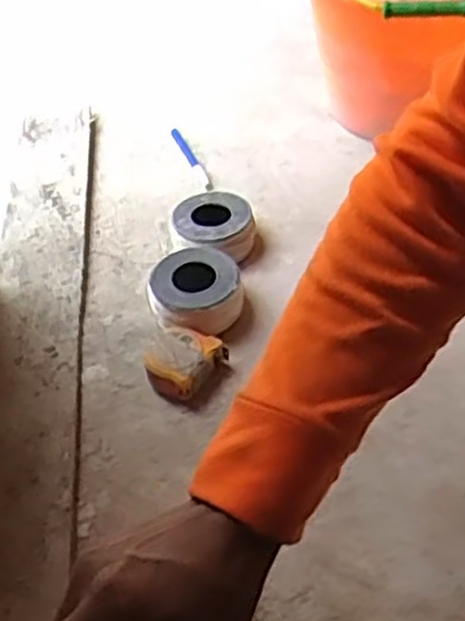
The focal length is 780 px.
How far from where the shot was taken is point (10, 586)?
588mm

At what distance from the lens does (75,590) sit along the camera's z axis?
1.238ft

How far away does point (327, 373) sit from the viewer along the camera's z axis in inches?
16.47

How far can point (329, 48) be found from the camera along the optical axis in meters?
0.830

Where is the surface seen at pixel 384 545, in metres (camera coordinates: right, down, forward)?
(0.115, 0.177, 0.605)

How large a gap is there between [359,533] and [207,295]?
25.0 cm

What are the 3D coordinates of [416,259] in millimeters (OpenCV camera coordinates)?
(98, -27, 422)

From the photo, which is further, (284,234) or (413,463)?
(284,234)

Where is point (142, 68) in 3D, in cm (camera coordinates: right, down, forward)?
(-19.2, -51.3, 164.3)

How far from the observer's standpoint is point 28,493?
0.640 meters

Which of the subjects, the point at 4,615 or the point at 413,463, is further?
the point at 413,463

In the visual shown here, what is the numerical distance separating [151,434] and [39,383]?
0.118 m

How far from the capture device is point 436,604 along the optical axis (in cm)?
56.7

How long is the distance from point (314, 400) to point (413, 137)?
5.84 inches

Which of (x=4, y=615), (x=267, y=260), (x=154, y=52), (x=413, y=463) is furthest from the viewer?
(x=154, y=52)

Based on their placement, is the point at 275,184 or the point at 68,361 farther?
the point at 275,184

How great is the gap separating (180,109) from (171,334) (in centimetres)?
110.8

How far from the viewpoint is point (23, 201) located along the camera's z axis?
0.897 m

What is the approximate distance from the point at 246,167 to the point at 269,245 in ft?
0.439

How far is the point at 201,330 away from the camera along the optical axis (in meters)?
0.736

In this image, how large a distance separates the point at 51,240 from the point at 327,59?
0.356m

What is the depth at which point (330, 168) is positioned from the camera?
2.865 feet

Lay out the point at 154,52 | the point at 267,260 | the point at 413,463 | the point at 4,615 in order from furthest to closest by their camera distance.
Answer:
the point at 154,52 → the point at 267,260 → the point at 413,463 → the point at 4,615
